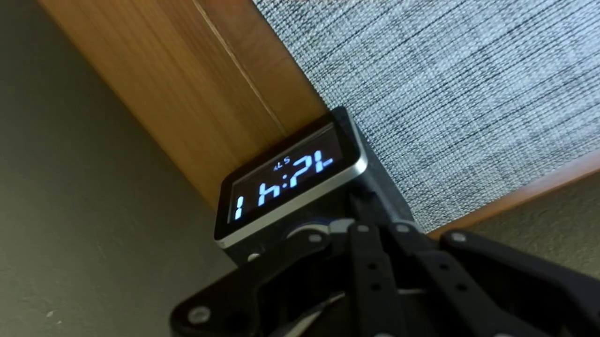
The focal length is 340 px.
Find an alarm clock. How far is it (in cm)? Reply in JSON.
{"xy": [286, 191], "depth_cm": 19.2}
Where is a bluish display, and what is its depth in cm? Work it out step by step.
Position in the image: (305, 160)
Endpoints: (231, 205), (337, 141)
Span in pixels = sqrt((337 - 231)^2 + (205 - 141)^2) = 124 px
True span: about 7.8 cm
Depth = focal length * true span / span in pixels = 340 * 7.8 / 124 = 21.4 cm
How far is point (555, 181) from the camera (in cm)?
23.2
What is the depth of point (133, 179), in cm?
52.6
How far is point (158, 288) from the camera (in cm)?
50.4
